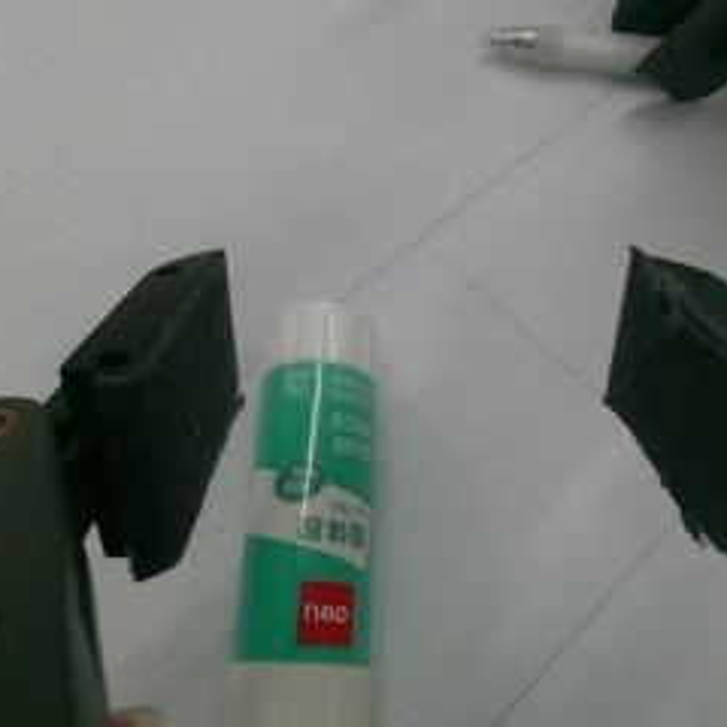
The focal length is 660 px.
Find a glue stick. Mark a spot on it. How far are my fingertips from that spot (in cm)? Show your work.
Where the fingertips would meet: pixel (411, 335), depth ≈ 10.8 cm
Glue stick: pixel (298, 686), depth ≈ 10.8 cm
Forward = object depth − fingertip depth = 10.8 − 10.8 = 0.0 cm
Right of the fingertips ≈ -1.9 cm
Down from the fingertips ≈ 5.8 cm
Straight-line distance = √(forward² + right² + down²) = √(0.0² + (-1.9)² + 5.8²) = 6.1 cm
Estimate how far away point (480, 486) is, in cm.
14.7
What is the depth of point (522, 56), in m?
0.209
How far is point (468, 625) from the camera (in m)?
0.134
